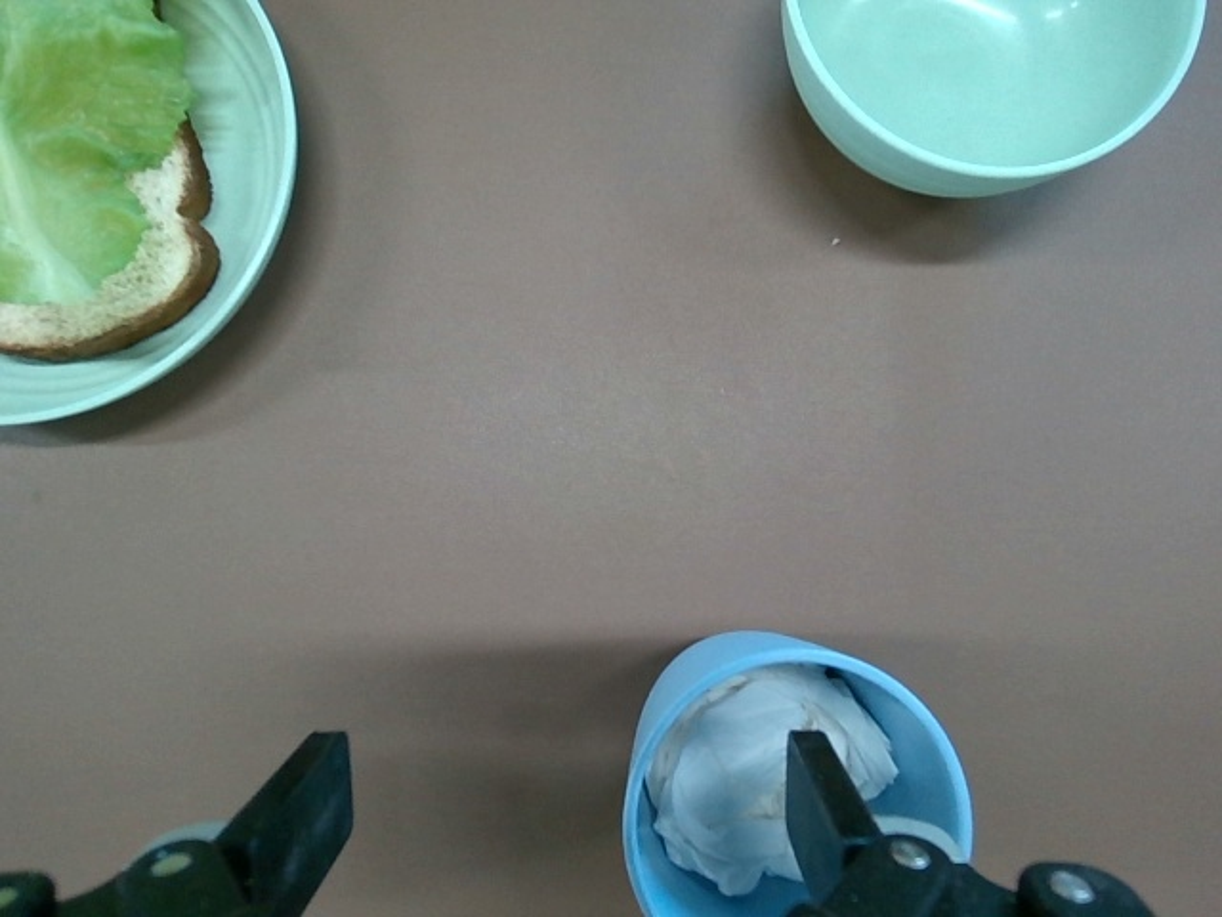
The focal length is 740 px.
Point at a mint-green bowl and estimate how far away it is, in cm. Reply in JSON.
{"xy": [948, 96], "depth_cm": 27.4}
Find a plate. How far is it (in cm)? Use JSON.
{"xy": [243, 115], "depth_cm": 27.9}
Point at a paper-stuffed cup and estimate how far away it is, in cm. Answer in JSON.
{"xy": [930, 793], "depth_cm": 18.5}
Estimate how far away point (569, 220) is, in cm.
28.0
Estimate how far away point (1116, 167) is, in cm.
28.3
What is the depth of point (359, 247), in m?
0.279
